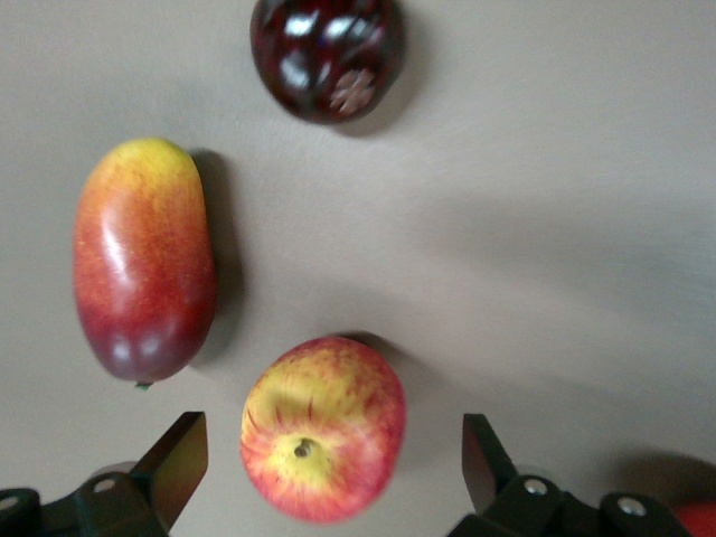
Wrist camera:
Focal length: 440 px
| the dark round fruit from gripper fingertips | 14.0 centimetres |
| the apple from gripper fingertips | 0.6 centimetres |
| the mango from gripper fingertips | 11.1 centimetres |
